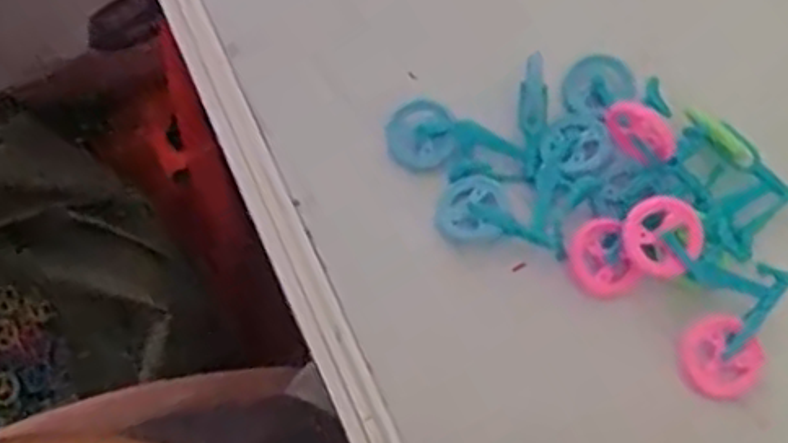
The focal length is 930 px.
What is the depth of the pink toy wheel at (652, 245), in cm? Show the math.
Endpoints: (620, 237), (704, 237)
Actual size: about 3.2 cm
Size in pixels = 704 - 620 = 84 px
Depth = focal length * actual size / size in pixels = 930 * 3.2 / 84 = 35.4 cm
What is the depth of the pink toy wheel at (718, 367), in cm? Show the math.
Endpoints: (677, 357), (765, 357)
Actual size: about 3.2 cm
Size in pixels = 765 - 677 = 88 px
Depth = focal length * actual size / size in pixels = 930 * 3.2 / 88 = 33.8 cm
